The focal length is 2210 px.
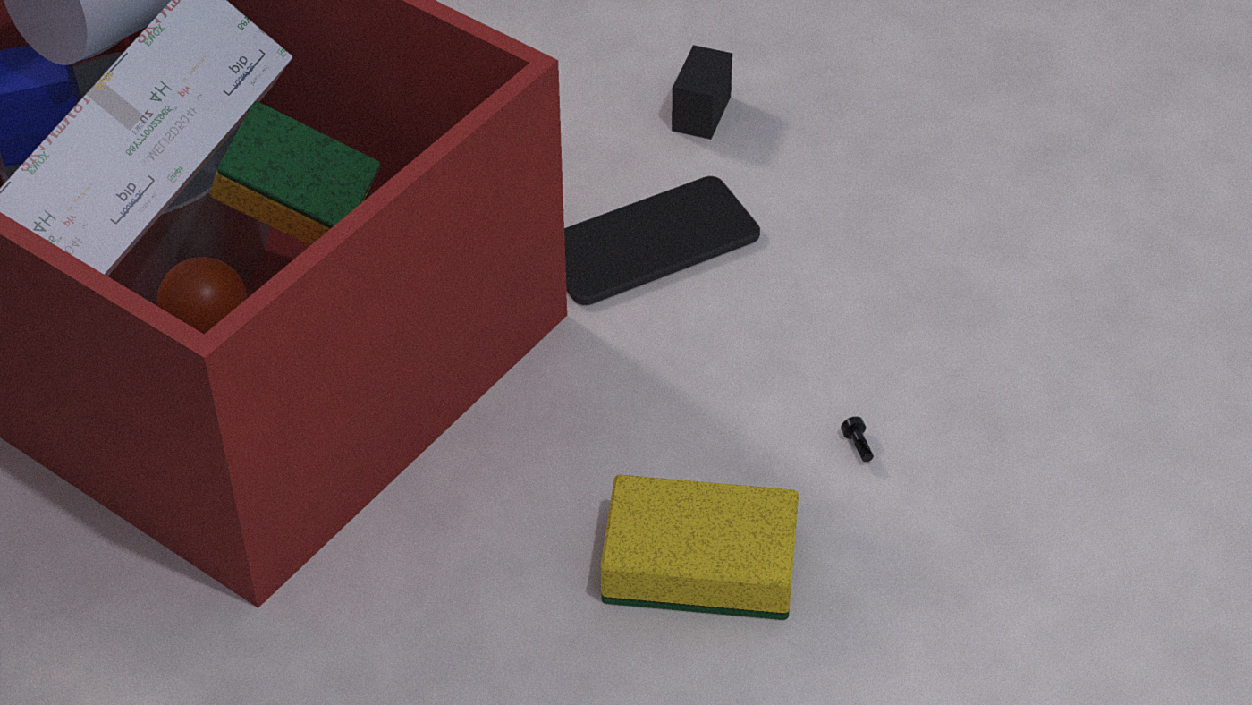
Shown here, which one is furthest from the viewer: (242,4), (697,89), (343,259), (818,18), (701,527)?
(818,18)

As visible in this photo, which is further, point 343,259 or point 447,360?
point 447,360

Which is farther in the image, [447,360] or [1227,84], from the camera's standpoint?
[1227,84]

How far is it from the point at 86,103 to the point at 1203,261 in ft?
2.448

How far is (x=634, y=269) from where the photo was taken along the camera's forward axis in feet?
4.906

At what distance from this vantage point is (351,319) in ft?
4.123

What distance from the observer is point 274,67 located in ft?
4.469

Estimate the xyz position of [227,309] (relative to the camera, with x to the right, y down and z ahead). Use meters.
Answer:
(-0.251, -0.027, 1.393)

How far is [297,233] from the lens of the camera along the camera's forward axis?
135.8cm

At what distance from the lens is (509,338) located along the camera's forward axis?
142.5 centimetres

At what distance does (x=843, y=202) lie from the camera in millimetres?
1551

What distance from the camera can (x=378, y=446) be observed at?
4.422 ft

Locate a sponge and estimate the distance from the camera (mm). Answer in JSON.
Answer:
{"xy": [699, 547], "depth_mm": 1300}

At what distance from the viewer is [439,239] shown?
129.7cm

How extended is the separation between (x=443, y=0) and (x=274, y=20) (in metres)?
0.271

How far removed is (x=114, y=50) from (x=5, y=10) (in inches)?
4.61

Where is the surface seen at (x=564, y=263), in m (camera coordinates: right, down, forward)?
(-0.040, -0.058, 1.441)

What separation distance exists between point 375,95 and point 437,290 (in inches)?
7.15
